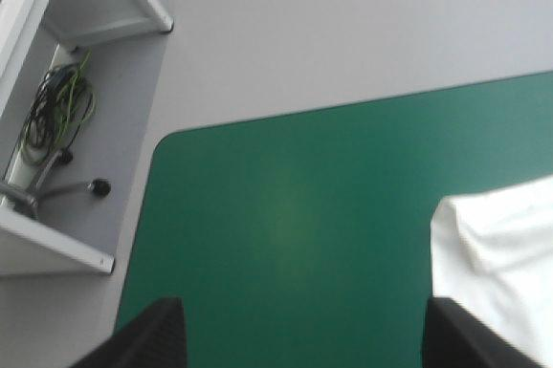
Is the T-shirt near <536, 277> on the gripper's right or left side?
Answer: right
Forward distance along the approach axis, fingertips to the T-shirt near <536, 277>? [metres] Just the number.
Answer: 0.226
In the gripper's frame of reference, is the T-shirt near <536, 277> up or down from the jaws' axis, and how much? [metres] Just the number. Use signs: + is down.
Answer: 0.113
